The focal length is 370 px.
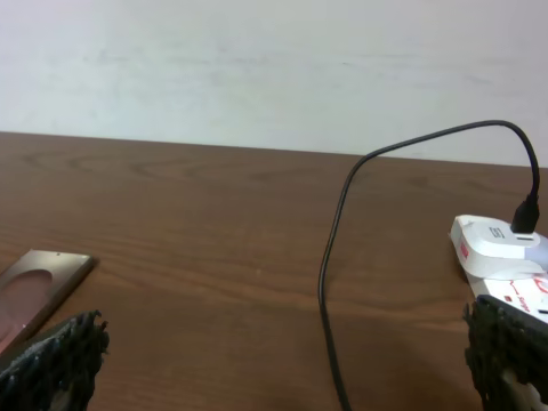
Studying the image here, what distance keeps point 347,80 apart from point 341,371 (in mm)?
424

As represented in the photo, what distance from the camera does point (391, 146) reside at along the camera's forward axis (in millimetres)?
582

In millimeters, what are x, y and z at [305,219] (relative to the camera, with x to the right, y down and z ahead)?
(38, 17, 445)

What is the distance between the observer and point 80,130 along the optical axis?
0.679m

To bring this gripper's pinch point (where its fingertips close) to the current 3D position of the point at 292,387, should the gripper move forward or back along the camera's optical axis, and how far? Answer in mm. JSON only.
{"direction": "forward", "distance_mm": 167}

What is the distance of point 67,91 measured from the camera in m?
0.643

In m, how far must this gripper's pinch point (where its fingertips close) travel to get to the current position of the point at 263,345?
0.213

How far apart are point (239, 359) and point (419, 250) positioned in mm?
224

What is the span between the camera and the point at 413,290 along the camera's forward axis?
343mm

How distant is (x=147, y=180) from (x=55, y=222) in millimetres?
134

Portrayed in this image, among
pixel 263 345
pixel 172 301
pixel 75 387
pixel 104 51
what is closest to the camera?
pixel 75 387

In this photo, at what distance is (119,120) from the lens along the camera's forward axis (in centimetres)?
65.3

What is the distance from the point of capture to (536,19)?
47.9cm

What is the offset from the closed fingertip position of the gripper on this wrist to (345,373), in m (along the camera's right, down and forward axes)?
(0.053, 0.089, 0.176)

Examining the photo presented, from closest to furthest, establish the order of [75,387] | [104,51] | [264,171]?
[75,387], [264,171], [104,51]

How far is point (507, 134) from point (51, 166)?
0.705 meters

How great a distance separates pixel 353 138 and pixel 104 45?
43.0cm

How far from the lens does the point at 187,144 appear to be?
25.57 inches

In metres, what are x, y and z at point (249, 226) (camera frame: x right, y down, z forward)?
(-0.029, 0.025, 0.434)

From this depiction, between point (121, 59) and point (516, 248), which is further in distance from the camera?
point (121, 59)

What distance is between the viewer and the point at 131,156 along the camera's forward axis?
60.7 centimetres

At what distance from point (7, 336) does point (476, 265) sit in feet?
1.276

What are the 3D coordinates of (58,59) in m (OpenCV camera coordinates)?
(-0.364, -0.246, 0.618)

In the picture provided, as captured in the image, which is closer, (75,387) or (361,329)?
(75,387)

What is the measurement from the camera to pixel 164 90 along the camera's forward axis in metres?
0.611

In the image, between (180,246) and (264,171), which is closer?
(180,246)

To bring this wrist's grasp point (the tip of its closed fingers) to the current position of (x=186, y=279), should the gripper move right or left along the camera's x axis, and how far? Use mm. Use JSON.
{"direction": "left", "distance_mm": 84}
